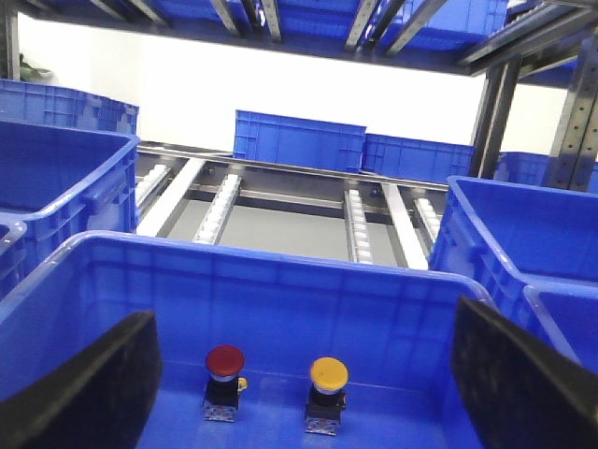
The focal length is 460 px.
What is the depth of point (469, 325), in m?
0.10
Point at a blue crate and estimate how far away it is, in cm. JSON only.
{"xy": [389, 156], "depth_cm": 186.3}
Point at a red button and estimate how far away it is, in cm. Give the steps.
Pixel: (225, 360)
Edges: (206, 361), (244, 361)
Apparent span = 244 - 206 = 38 px
True span ≈ 3.8 cm
Distance from the camera = focal length * true span / apparent span = 460 * 3.8 / 38 = 46.0 cm
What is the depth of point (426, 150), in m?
1.86
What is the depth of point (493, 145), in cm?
186.5
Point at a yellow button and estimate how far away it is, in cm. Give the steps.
Pixel: (329, 373)
Edges: (310, 374), (348, 374)
Apparent span = 348 - 310 = 38 px
True span ≈ 3.8 cm
Distance from the camera = focal length * true span / apparent span = 460 * 3.8 / 38 = 46.0 cm
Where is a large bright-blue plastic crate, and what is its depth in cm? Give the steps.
Pixel: (266, 137)
Edges: (235, 133), (362, 150)
Apparent span = sqrt((362 - 235)^2 + (150 - 133)^2) = 128 px
True span ≈ 42.2 cm
Distance from the camera = focal length * true span / apparent span = 460 * 42.2 / 128 = 151.7 cm
